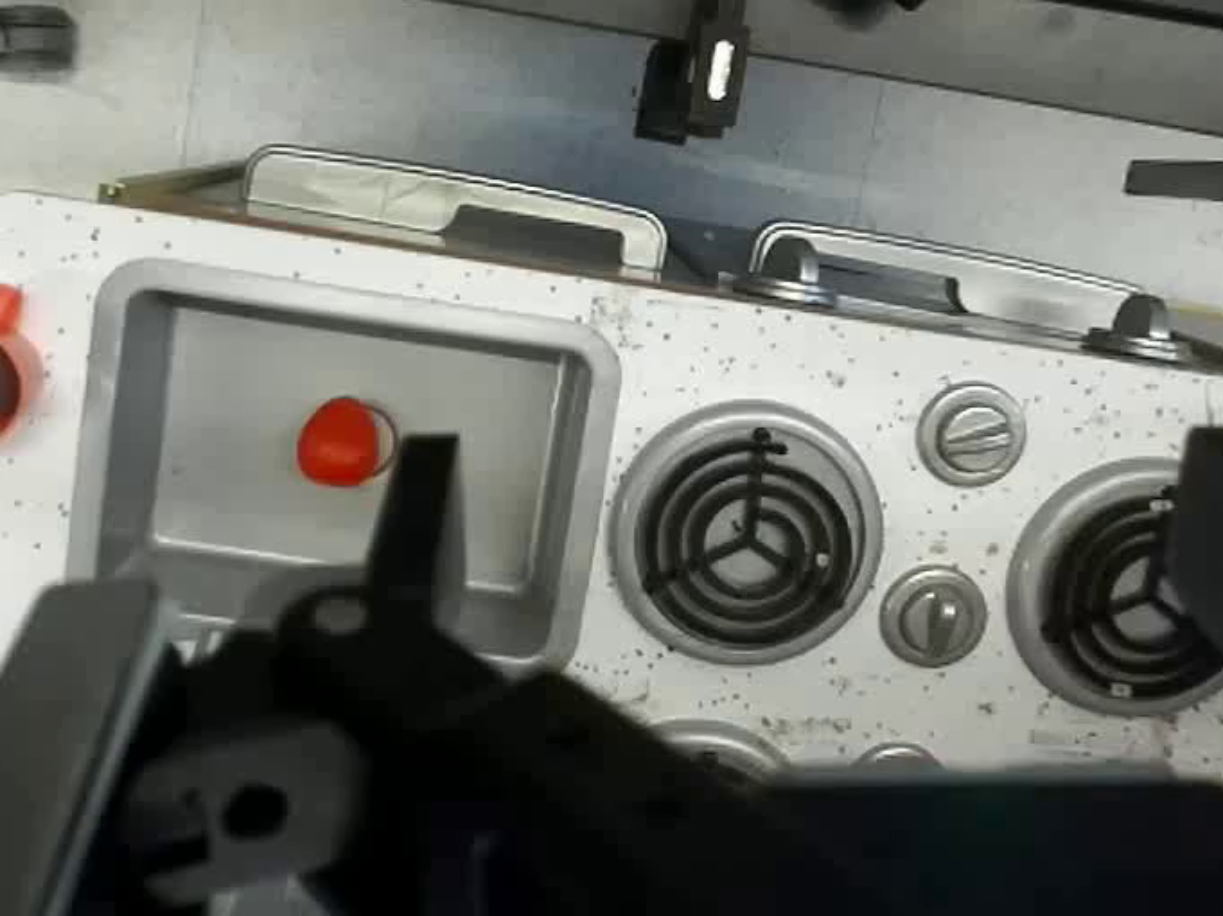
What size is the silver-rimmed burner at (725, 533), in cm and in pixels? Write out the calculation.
Actual size ≈ 13.4 cm
Edge pixels: (613, 533), (880, 533)
Size in pixels = 880 − 613 = 267 px
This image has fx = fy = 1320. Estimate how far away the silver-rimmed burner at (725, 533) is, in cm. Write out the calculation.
Depth = focal length × actual size ÷ size in pixels = 1320 × 13.4 ÷ 267 = 66.2 cm
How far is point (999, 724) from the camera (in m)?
0.69
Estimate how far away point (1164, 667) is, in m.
0.68
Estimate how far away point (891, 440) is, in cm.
65.7
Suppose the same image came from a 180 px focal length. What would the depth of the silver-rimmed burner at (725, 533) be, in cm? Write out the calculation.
Depth = focal length × actual size ÷ size in pixels = 180 × 13.4 ÷ 267 = 9.0 cm
